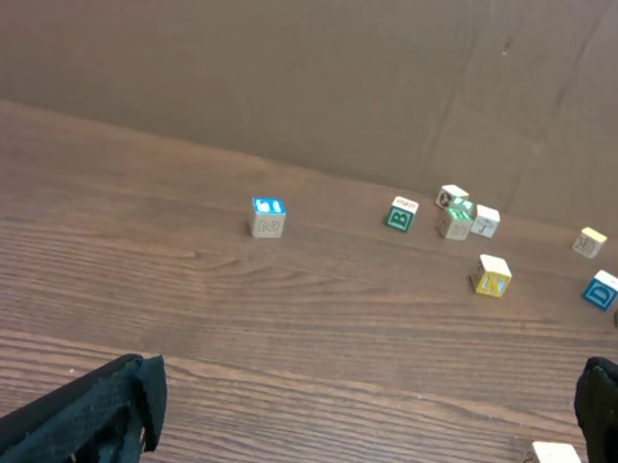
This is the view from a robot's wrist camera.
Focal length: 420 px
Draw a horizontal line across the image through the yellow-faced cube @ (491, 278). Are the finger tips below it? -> Yes.
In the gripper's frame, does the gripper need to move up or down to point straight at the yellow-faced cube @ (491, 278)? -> Down.
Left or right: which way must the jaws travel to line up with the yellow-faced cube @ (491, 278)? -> Right.
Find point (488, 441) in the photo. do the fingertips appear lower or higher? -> Higher.
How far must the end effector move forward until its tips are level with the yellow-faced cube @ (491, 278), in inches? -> About 11.8 in.
